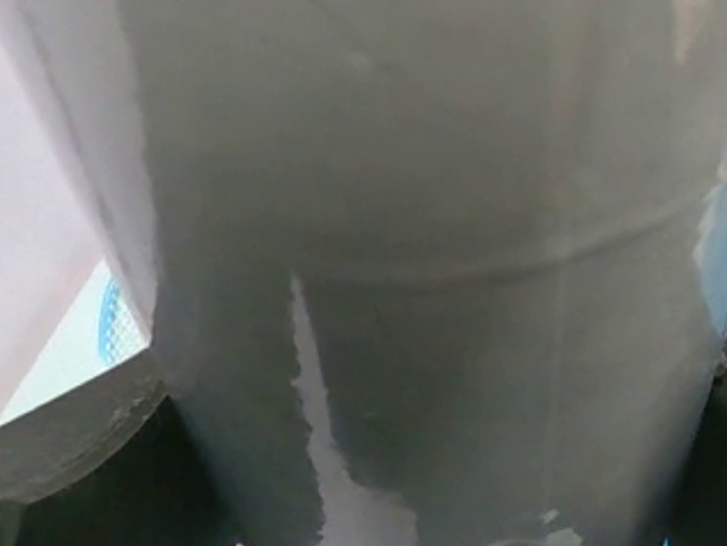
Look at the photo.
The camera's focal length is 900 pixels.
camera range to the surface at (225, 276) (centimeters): 7.4
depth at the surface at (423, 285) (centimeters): 6.9
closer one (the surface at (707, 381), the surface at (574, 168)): surface at (574, 168)
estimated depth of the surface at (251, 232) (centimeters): 6.9
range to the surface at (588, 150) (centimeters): 6.2
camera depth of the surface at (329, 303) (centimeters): 7.2
